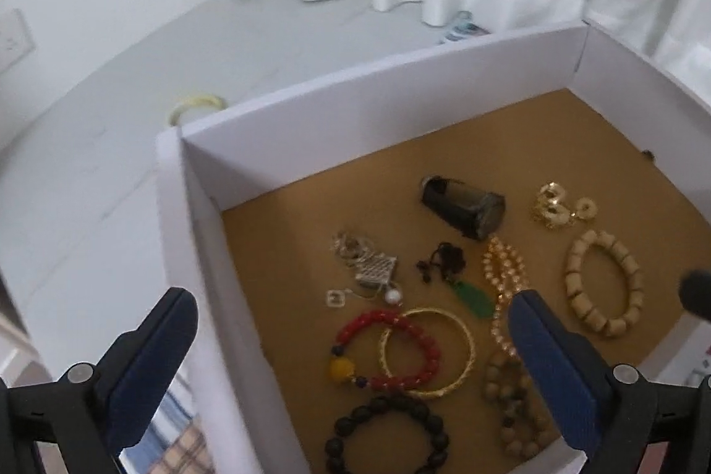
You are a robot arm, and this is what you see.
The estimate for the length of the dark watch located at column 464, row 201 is 0.069 meters.
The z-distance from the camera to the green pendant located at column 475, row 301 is 0.254 meters.
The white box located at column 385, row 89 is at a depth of 0.311 meters.
